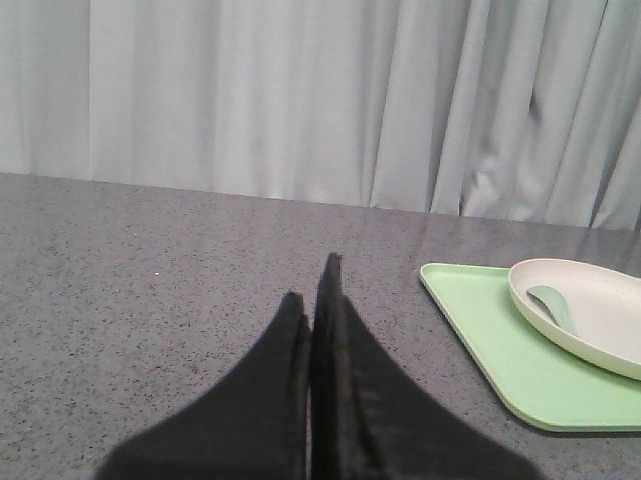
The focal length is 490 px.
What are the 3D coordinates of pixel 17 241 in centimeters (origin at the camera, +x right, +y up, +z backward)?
(-33.4, -2.6, -54.5)

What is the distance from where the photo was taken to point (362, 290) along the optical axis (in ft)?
1.81

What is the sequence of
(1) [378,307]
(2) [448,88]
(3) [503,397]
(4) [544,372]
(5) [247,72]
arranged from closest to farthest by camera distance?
(3) [503,397] < (4) [544,372] < (1) [378,307] < (5) [247,72] < (2) [448,88]

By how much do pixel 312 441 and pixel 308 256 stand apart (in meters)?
0.52

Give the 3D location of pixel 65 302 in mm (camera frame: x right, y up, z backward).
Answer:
(-232, -77, -450)

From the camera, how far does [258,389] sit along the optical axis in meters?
0.08

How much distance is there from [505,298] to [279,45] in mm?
465

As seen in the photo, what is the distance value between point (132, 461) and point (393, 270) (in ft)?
1.88

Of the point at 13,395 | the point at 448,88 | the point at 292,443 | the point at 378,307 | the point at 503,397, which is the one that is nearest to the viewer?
the point at 292,443

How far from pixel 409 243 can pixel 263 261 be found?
23.1 cm

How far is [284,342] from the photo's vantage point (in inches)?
3.76

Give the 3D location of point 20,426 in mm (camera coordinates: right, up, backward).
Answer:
(-193, -134, -317)

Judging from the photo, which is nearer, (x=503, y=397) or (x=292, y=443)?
(x=292, y=443)

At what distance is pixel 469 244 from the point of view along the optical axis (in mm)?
737

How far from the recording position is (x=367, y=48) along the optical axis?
0.74 metres

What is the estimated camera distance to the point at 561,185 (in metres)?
0.87

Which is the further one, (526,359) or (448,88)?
(448,88)

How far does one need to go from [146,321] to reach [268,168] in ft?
1.30

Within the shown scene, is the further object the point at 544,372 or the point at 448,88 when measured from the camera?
the point at 448,88

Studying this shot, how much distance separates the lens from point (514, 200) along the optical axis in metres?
0.88

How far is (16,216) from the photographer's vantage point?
1.984 feet

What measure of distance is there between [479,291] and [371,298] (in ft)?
0.47

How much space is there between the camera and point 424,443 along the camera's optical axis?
0.204ft
